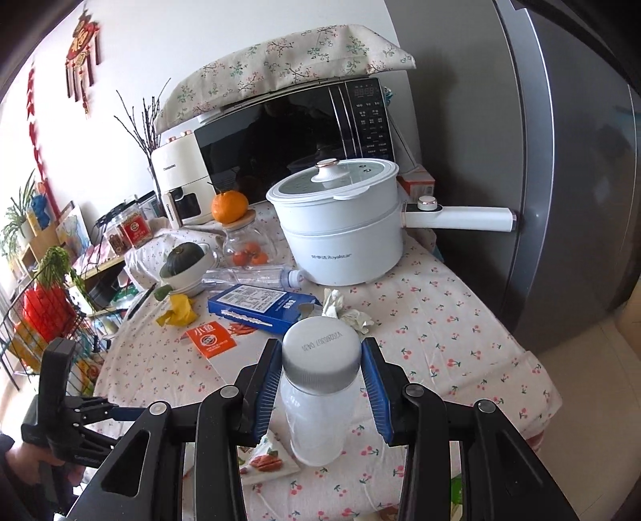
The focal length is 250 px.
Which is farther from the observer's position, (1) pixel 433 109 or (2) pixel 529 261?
(1) pixel 433 109

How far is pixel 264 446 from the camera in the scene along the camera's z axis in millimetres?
223

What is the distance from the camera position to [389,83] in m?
0.593

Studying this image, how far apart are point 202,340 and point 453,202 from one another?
2.245ft

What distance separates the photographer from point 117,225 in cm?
70.3

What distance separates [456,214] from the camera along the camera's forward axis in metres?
0.354

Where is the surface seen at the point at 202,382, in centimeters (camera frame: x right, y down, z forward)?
(-18.9, 16.0, 33.5)

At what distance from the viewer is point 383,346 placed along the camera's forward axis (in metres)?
0.321

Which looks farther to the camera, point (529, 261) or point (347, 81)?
point (347, 81)

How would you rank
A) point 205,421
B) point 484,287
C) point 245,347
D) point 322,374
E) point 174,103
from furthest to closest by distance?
point 484,287 → point 174,103 → point 245,347 → point 322,374 → point 205,421

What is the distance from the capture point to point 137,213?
664 millimetres

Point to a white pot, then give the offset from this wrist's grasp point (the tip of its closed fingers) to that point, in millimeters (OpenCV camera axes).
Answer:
(341, 224), offset (26, -120, 221)

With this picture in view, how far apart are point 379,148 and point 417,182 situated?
0.557 feet

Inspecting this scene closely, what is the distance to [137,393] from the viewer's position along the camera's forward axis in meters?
0.324

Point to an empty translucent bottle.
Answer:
(316,417)

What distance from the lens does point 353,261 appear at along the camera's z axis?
15.29 inches

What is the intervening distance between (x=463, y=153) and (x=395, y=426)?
61.5 cm

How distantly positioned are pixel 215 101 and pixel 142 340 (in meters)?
0.558

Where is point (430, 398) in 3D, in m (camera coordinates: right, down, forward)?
(0.038, 0.041, 0.073)
